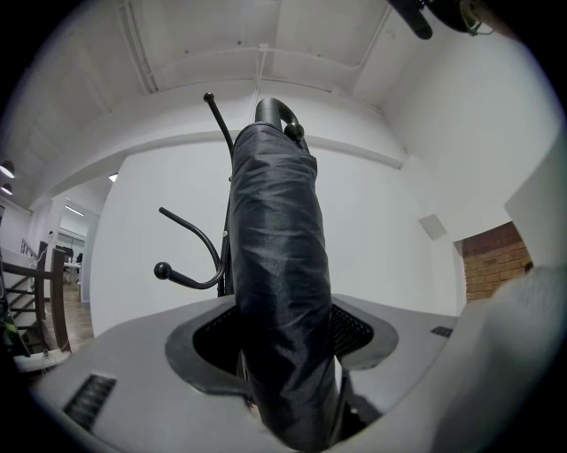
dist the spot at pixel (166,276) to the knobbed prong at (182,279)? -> The distance of the spot at pixel (166,276) from the knobbed prong at (182,279) is about 2.3 cm.
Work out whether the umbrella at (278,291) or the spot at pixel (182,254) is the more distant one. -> Comparing how far the umbrella at (278,291) and the spot at pixel (182,254) are from the camera, the farther is the spot at pixel (182,254).
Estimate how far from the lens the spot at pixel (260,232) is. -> The spot at pixel (260,232) sits 7.7 cm from the camera.
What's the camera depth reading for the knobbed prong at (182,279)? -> The knobbed prong at (182,279) sits 14.6 cm from the camera.
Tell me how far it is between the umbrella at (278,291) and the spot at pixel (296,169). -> The real-world distance between the umbrella at (278,291) and the spot at pixel (296,169) is approximately 8.0 cm.
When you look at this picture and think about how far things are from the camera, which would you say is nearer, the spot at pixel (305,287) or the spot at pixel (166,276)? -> Of the spot at pixel (305,287) and the spot at pixel (166,276), the one in front from the camera's view is the spot at pixel (305,287).
